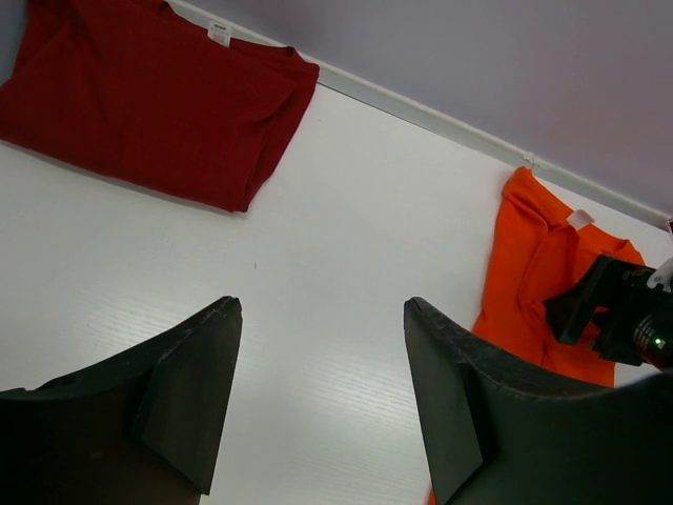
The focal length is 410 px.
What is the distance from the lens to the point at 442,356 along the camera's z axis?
0.098 m

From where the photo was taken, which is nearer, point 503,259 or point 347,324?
point 347,324

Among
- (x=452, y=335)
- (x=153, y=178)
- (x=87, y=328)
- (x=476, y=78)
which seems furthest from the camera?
(x=476, y=78)

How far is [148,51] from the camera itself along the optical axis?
0.416m

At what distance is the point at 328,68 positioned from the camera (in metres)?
0.513

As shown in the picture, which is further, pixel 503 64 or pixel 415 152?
pixel 415 152

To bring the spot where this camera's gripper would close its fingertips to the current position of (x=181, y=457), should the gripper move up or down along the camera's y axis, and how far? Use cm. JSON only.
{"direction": "down", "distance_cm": 3.0}

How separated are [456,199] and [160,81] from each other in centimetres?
35.7

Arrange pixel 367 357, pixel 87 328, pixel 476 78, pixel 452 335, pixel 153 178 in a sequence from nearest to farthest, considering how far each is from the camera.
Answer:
pixel 452 335
pixel 87 328
pixel 153 178
pixel 367 357
pixel 476 78

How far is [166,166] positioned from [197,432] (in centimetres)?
34.1

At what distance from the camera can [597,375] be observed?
1.552 ft

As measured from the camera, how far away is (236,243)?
1.372 ft

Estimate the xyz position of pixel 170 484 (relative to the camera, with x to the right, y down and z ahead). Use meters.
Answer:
(-0.037, 0.049, 0.088)

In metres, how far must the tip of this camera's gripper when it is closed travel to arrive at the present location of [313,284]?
0.281

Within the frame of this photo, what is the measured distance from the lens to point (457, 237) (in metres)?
0.496

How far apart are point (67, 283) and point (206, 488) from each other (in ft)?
1.077

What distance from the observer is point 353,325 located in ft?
1.407

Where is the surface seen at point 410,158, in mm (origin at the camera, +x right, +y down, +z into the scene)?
(88, -124, 509)

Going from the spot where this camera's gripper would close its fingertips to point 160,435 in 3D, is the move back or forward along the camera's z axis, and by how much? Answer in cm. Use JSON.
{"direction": "back", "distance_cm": 6.6}

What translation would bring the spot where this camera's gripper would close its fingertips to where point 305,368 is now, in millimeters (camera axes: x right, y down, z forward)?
(-28, 92, 253)

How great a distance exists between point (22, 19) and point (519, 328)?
635mm

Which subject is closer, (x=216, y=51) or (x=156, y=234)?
(x=156, y=234)

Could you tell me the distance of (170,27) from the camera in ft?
1.409

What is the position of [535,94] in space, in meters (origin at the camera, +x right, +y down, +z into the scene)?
(0.231, -0.193, 0.479)

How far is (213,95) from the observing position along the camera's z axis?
1.381 feet

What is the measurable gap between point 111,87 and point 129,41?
0.058m

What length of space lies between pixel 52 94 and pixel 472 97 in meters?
0.454
